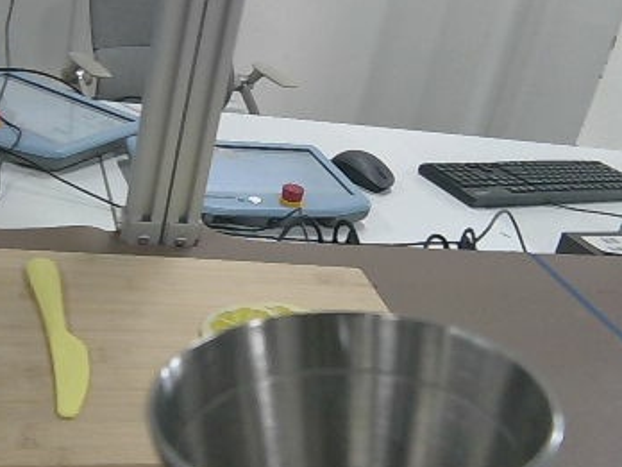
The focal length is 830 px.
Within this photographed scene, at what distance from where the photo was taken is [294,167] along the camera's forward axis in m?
1.172

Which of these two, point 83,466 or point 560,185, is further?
point 560,185

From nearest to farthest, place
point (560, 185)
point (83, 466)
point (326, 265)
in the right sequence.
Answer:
point (83, 466) < point (326, 265) < point (560, 185)

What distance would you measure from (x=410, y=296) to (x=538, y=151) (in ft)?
3.184

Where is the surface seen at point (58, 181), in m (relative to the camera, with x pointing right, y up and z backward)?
(-0.318, 0.065, -1.029)

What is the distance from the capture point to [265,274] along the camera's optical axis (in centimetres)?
67.5

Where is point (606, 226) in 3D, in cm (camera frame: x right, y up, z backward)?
(46.0, 1.2, -132.5)

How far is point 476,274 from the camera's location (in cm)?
80.9

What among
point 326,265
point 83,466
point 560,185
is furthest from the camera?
point 560,185

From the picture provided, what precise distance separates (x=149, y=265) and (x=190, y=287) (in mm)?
40

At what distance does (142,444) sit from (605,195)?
114.7cm

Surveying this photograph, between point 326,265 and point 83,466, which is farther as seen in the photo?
point 326,265

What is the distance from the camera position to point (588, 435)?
23.90 inches

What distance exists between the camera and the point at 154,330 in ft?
1.859

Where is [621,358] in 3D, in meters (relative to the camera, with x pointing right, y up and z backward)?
(0.261, -0.105, -0.722)

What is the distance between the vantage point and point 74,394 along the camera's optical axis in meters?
0.484

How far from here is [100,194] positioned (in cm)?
102.6

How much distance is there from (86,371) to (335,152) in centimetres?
88.9

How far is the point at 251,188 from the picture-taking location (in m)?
1.071

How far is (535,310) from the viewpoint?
0.770 meters

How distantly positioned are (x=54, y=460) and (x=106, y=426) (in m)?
0.040

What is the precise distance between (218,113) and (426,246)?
13.46 inches

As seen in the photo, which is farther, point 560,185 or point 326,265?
point 560,185
